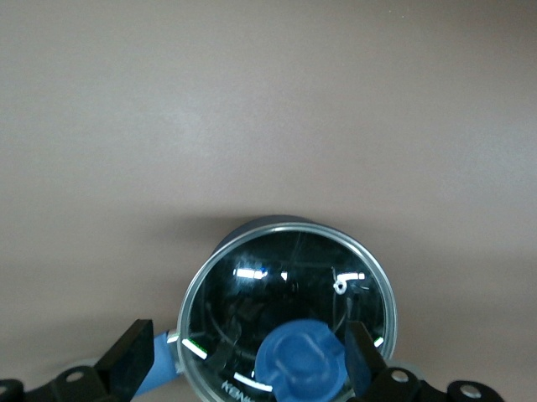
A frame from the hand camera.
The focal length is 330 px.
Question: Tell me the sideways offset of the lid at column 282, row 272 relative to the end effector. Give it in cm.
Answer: Best guess: 2.0 centimetres to the right.

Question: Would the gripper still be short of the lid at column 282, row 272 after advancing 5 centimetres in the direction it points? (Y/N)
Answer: Y.

